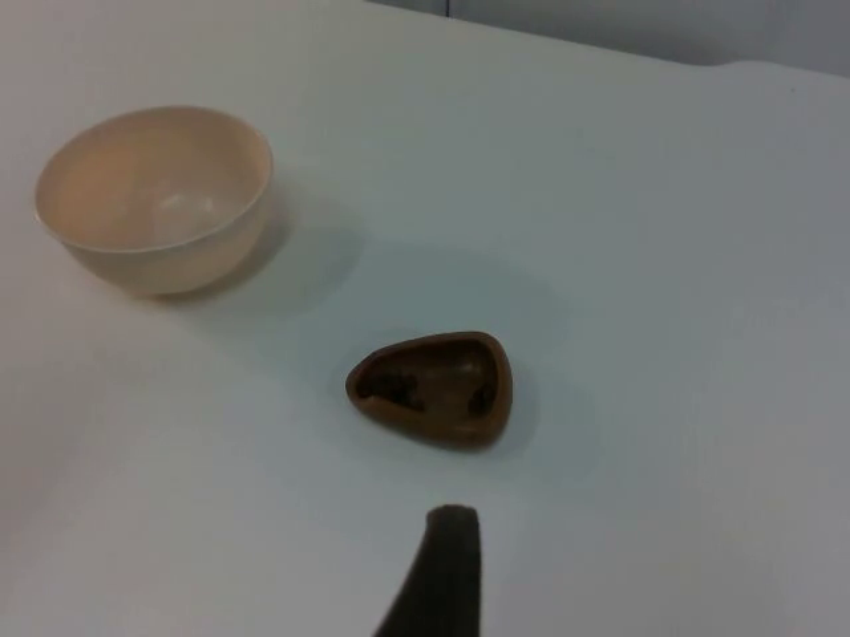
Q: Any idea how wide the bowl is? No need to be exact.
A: roughly 0.14 meters
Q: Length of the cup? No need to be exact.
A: roughly 0.09 meters
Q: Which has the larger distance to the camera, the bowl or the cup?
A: the bowl
